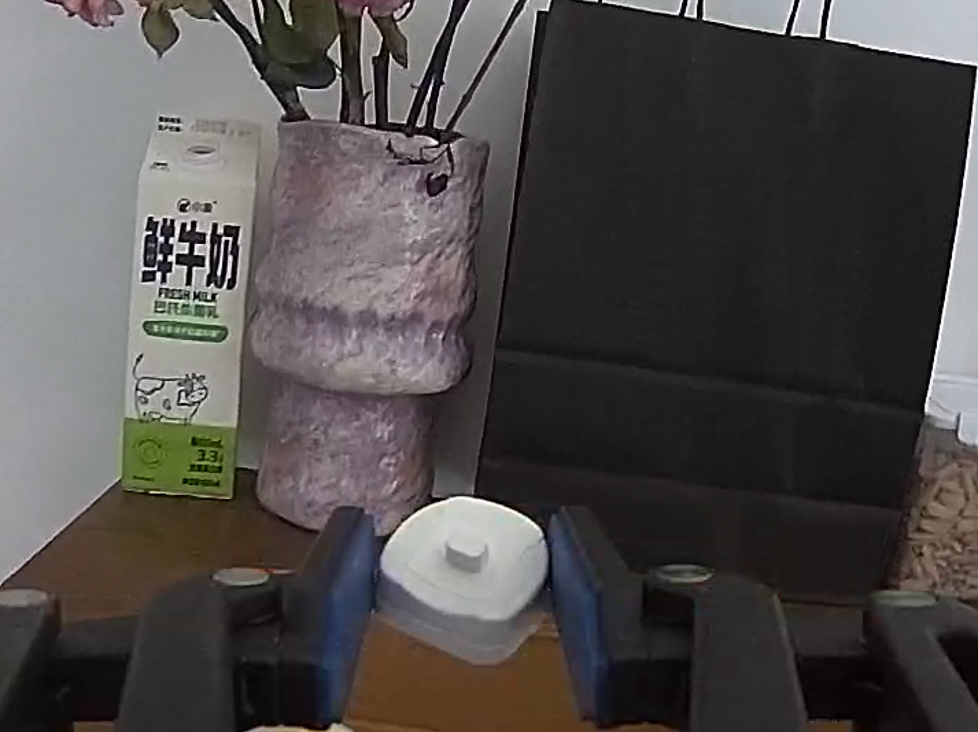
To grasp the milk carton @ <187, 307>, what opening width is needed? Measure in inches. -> Approximately 3 inches.
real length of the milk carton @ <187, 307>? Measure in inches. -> Approximately 9 inches.
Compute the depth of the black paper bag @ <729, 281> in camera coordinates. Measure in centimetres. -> Approximately 57 centimetres.
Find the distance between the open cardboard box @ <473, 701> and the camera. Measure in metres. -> Approximately 0.39 metres.
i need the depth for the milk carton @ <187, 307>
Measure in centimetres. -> Approximately 61 centimetres.
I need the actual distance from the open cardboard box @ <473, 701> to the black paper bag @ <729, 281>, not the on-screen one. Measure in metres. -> Approximately 0.28 metres.
